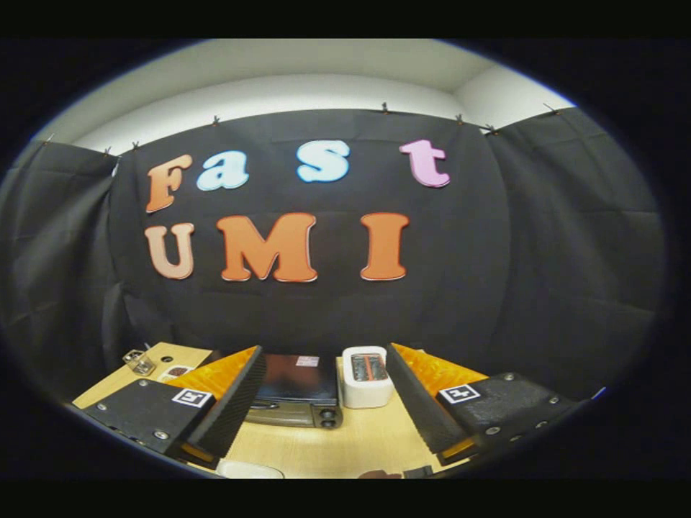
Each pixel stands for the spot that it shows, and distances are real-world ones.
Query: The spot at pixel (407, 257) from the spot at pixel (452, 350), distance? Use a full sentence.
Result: Taking depth into account, the spot at pixel (407, 257) and the spot at pixel (452, 350) are 20.8 inches apart.
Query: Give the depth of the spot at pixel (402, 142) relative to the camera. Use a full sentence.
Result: From where the picture was taken, the spot at pixel (402, 142) is about 33.5 inches away.
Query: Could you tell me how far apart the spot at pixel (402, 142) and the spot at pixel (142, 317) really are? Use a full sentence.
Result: The straight-line distance between the spot at pixel (402, 142) and the spot at pixel (142, 317) is 61.6 inches.
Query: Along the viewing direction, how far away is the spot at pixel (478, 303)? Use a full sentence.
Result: Seen from the camera, the spot at pixel (478, 303) lies at a depth of 35.0 inches.
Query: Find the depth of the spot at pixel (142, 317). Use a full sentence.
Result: The camera depth at the spot at pixel (142, 317) is 33.2 inches.
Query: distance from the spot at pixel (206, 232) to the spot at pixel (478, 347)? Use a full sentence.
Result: Taking depth into account, the spot at pixel (206, 232) and the spot at pixel (478, 347) are 52.5 inches apart.
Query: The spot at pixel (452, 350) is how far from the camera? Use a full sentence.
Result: From the lens, the spot at pixel (452, 350) is about 35.5 inches away.
